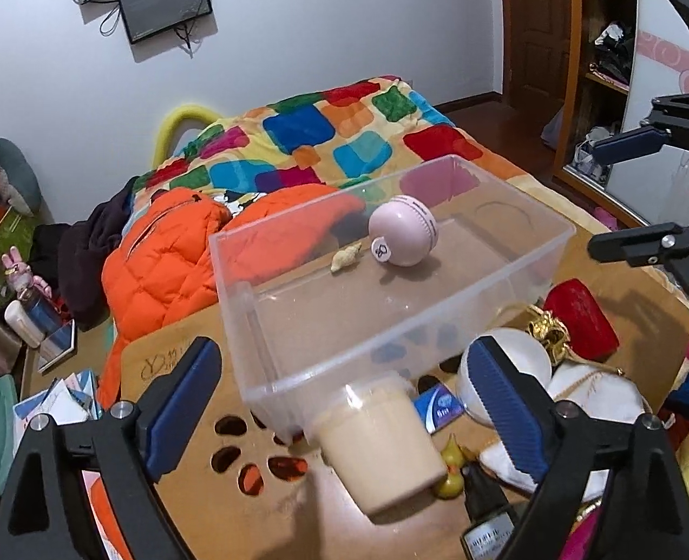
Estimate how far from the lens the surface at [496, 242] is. The camera is 31.1 cm from the surface at [496, 242].
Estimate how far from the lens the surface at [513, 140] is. The camera is 171.3 cm from the surface at [513, 140].
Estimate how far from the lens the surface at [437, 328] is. The camera is 19.6 cm from the surface at [437, 328].
